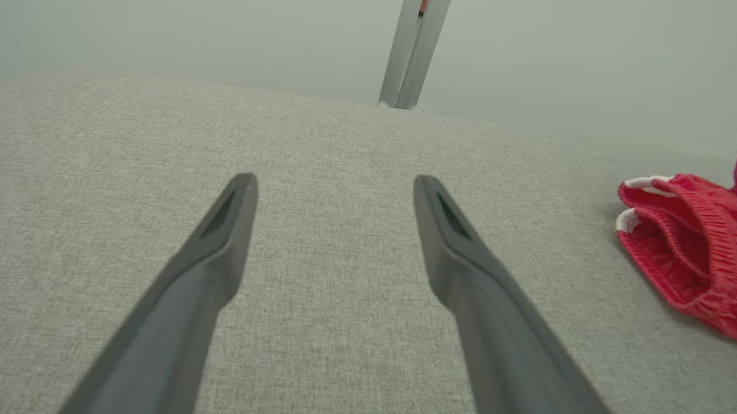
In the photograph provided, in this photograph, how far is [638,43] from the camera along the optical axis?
723 millimetres

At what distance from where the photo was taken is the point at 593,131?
83.7 centimetres

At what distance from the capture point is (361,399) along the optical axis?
0.183 meters

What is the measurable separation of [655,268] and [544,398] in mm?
275

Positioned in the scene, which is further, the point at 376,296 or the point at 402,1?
the point at 402,1

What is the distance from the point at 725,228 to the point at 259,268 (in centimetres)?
27.5

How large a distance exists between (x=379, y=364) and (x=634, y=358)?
0.145m

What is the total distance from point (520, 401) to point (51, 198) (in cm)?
27.4

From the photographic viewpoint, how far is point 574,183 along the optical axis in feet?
1.213

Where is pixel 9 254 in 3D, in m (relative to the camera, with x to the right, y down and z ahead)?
(-0.191, 0.027, 0.189)

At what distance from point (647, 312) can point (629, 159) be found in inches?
9.81

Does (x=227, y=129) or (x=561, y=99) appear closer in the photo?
(x=227, y=129)

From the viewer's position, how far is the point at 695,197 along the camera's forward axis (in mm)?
268

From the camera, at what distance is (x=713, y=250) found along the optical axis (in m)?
0.247

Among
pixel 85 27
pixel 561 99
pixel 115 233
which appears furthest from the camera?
pixel 561 99

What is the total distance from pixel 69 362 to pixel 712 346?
34.4 centimetres

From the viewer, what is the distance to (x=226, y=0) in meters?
0.599

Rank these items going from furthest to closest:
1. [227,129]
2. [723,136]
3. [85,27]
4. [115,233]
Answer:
[723,136]
[85,27]
[227,129]
[115,233]

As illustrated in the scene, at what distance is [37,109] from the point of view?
295 millimetres

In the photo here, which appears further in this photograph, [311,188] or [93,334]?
[311,188]

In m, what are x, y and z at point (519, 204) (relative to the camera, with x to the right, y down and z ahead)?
(0.117, -0.003, 0.320)

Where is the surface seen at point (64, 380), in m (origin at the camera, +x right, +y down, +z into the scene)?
(-0.127, 0.074, 0.157)

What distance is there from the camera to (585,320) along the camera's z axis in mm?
246
